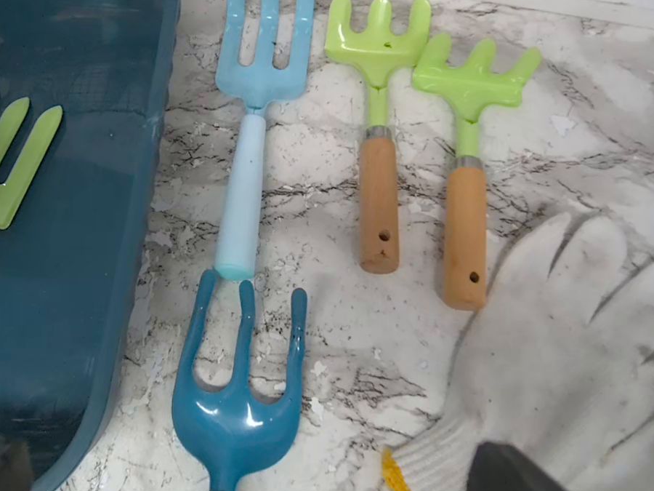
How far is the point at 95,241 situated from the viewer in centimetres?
28.7

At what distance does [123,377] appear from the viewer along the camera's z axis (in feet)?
0.894

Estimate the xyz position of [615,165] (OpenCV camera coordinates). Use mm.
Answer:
(182, -51, 355)

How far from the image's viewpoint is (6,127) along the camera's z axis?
0.297 m

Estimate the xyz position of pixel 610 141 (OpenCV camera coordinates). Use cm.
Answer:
(18.1, -6.6, 36.0)

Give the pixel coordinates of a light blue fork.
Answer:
(262, 70)

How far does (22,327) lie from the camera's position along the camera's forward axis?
0.267 meters

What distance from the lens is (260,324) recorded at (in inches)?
11.53

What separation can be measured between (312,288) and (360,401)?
2.53 inches

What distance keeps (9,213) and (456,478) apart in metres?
0.292

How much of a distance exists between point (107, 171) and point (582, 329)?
297mm

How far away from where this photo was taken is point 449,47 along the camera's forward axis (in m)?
0.337

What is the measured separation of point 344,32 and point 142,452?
0.935ft

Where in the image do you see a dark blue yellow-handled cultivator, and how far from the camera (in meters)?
(233, 415), 0.269 meters

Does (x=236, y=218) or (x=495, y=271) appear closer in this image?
(x=236, y=218)

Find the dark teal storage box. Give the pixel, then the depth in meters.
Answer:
(26, 295), 0.272 meters

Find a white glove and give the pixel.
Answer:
(593, 357)

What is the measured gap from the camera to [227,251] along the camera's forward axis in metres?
0.281

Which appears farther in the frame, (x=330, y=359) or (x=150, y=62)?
(x=150, y=62)

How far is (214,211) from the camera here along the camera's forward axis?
1.015 feet

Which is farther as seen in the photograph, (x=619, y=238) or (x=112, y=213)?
(x=619, y=238)
